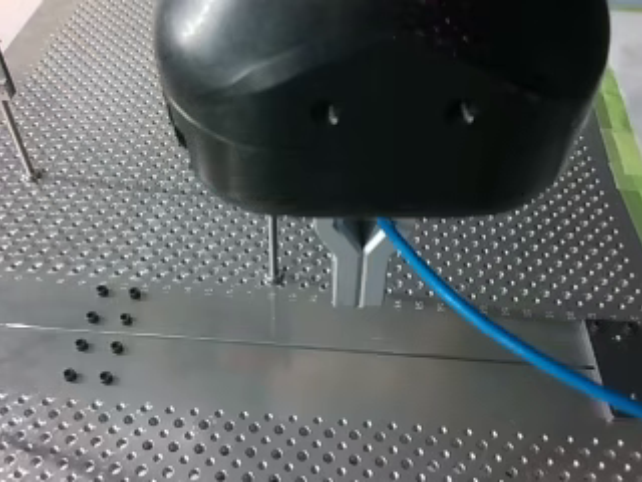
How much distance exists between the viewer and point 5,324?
0.54 m

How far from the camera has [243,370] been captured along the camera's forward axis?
518mm

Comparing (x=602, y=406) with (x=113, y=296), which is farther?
(x=113, y=296)

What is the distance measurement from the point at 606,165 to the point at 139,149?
1.800 feet

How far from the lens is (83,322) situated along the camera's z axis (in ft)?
1.79

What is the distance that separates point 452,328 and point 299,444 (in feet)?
0.58

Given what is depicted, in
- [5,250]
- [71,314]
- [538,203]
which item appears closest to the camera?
[71,314]

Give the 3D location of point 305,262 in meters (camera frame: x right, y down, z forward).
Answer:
(-0.015, 0.021, 0.605)

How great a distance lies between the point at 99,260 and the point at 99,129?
0.21 meters

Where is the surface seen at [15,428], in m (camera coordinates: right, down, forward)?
(-0.240, 0.147, 0.473)

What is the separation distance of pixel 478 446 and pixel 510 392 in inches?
2.32

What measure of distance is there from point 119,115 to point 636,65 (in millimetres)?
723

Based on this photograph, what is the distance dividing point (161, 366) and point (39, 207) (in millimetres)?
250

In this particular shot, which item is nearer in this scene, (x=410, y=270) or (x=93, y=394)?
(x=93, y=394)

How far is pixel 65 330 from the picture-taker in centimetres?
53.9

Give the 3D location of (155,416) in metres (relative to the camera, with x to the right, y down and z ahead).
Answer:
(-0.133, 0.141, 0.486)

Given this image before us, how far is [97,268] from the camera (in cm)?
59.0

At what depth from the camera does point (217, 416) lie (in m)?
0.49

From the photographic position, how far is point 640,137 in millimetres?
773

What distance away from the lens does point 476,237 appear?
63.7cm

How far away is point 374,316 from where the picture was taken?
56.3 centimetres

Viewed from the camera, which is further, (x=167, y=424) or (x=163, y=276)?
(x=163, y=276)

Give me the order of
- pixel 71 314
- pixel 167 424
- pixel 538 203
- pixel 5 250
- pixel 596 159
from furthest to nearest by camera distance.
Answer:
pixel 596 159 → pixel 538 203 → pixel 5 250 → pixel 71 314 → pixel 167 424
